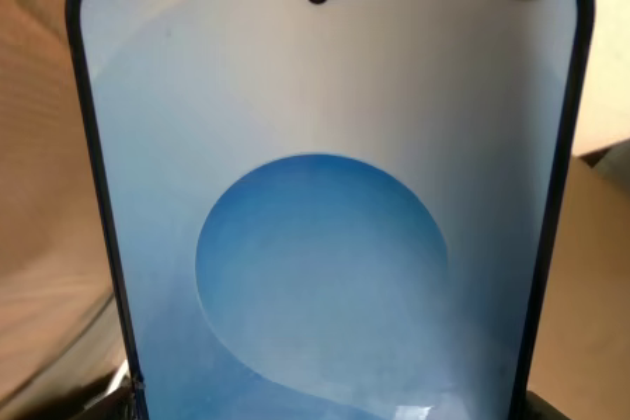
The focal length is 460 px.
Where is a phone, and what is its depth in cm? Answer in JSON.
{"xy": [330, 138], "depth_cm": 7.4}
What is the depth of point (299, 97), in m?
0.073
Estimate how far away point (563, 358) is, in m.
0.902
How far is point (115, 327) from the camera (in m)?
0.541
